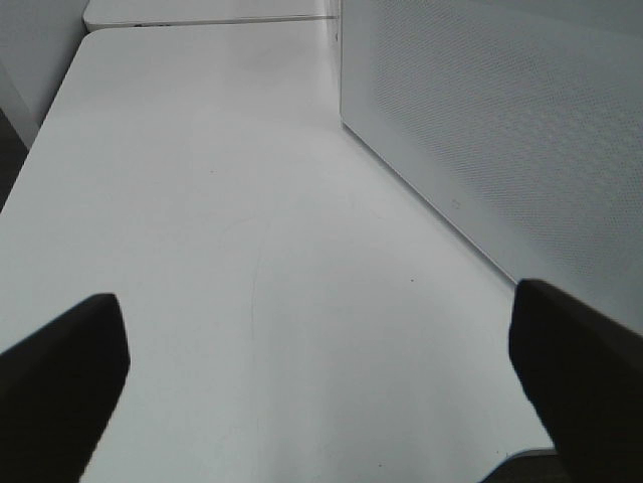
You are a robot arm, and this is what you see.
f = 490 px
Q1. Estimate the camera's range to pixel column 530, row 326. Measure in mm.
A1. 112 mm

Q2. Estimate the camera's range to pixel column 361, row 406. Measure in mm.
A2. 359 mm

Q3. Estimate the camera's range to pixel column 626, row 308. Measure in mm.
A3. 321 mm

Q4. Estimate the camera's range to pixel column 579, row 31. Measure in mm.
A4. 267 mm

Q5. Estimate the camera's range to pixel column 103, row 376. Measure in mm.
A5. 110 mm

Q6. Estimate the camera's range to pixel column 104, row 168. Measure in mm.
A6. 521 mm

